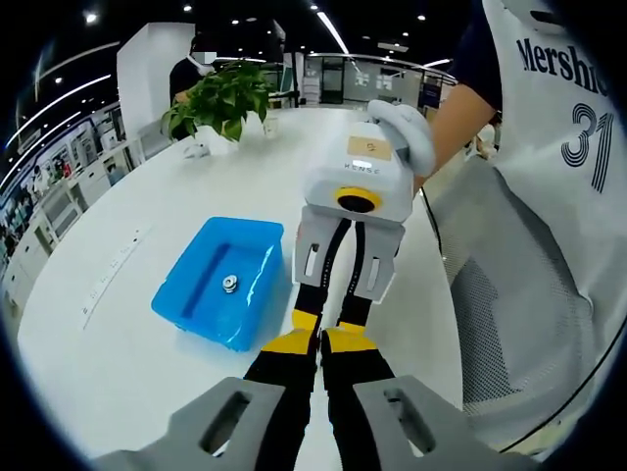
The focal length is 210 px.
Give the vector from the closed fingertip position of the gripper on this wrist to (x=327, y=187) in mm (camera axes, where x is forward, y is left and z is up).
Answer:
(5, -3, 87)

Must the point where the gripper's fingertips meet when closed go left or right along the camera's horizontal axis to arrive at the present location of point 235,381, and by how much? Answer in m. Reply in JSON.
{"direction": "left", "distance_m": 0.031}

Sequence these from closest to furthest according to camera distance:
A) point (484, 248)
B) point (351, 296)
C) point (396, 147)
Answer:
point (396, 147) < point (351, 296) < point (484, 248)

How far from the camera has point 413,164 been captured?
0.120 m

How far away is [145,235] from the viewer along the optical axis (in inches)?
13.02

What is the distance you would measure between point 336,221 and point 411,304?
0.534ft

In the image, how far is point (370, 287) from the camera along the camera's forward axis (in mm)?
156

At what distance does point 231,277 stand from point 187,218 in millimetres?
217

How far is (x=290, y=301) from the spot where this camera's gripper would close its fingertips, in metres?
0.138

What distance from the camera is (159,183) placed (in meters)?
0.511

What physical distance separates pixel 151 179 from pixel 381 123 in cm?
79.1

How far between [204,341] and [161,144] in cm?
249.2

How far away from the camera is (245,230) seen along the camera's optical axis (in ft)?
0.943

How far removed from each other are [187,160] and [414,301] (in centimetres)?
83.5

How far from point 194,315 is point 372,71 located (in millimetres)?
6899

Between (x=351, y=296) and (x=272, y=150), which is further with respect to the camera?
(x=272, y=150)

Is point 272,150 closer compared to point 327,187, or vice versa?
point 327,187

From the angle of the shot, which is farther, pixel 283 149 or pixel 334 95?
pixel 334 95

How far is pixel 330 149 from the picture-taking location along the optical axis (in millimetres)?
112

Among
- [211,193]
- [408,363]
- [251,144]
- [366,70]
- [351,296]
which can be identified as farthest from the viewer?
[366,70]

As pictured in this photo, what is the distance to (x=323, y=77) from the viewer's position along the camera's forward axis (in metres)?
5.047

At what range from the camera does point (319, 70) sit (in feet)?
16.113

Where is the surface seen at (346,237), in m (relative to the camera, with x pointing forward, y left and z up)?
(0.333, -0.047, -0.002)

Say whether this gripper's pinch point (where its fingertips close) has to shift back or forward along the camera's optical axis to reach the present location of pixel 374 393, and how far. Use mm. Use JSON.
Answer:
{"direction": "back", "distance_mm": 67}

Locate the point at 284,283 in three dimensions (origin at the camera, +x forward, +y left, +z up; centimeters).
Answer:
(26.8, 4.3, -6.1)

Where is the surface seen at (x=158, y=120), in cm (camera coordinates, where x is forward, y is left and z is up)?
(153.4, 179.7, 131.6)

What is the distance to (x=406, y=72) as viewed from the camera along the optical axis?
4.226 m
